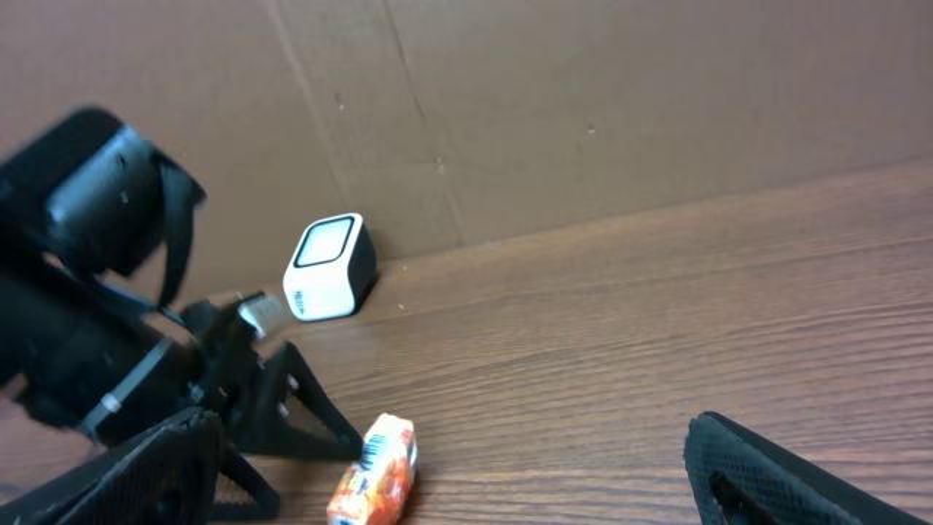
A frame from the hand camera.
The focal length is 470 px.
Does the white barcode scanner seen at (328, 282) miss out on being the less distant of it and the orange packet seen at (368, 502) from the lens?

Yes

Which of the white barcode scanner seen at (328, 282) or the orange packet seen at (368, 502) sits with a smaller gap to the image's upper border?

The white barcode scanner

Discarding the one that sits higher in the picture, which of the white barcode scanner seen at (328, 282) or the orange packet seen at (368, 502) is kept?

The orange packet

A robot ignoring depth compares the image sizes of the white barcode scanner seen at (328, 282) and the orange packet seen at (368, 502). Would it overestimate or underestimate the true size of the orange packet seen at (368, 502) relative to the white barcode scanner seen at (328, 282)?

Overestimate

